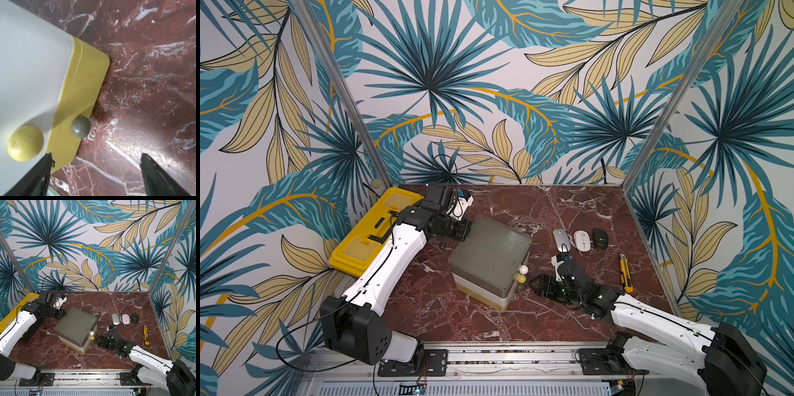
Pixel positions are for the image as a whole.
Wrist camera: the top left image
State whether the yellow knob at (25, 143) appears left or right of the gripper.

Left

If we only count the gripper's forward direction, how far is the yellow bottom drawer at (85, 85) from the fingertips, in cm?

About 7.3 centimeters

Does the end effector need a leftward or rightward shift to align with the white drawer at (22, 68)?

Left

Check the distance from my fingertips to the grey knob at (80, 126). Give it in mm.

About 59 millimeters

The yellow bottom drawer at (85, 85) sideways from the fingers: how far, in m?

Left: 0.014 meters

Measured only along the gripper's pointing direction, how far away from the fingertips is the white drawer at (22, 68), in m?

About 0.021 meters

